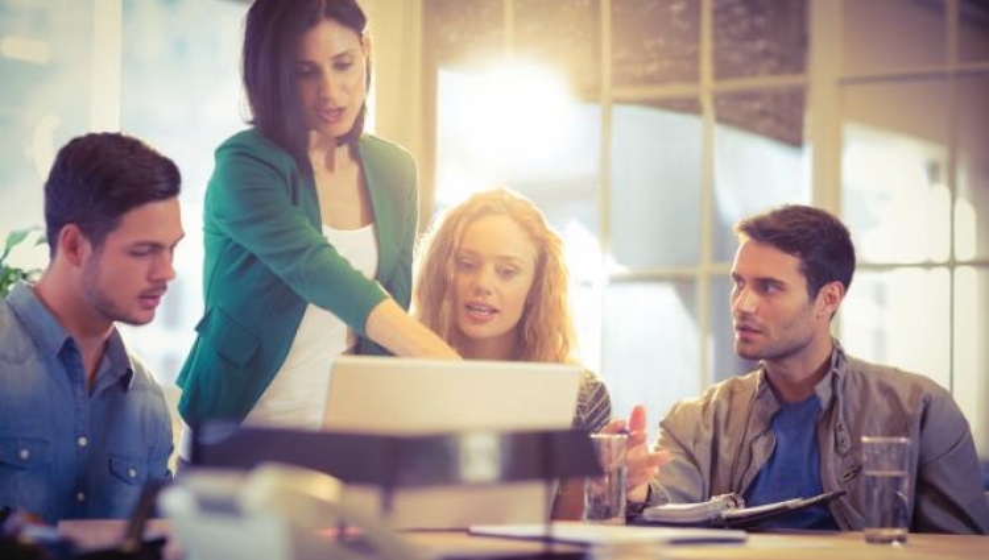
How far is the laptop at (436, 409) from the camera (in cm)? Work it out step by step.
Opposite edges: (324, 415), (571, 425)
Physical size ≈ 33.6 cm
Size in the image = √((571 - 324)² + (425 - 415)²) = 247 px
Focal length ≈ 1470 px
Distance from the camera = focal length · physical size / size in the image = 1470 · 33.6 / 247 = 200.0 cm
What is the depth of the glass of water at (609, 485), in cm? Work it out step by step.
Opposite edges: (608, 433), (604, 524)
Physical size ≈ 14.4 cm
Size in the image = √((608 - 604)² + (524 - 433)²) = 91 px
Distance from the camera = focal length · physical size / size in the image = 1470 · 14.4 / 91 = 232.6 cm
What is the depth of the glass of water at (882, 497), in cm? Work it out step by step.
Opposite edges: (886, 436), (884, 544)
Physical size ≈ 16.2 cm
Size in the image = √((886 - 884)² + (544 - 436)²) = 108 px
Distance from the camera = focal length · physical size / size in the image = 1470 · 16.2 / 108 = 220.5 cm
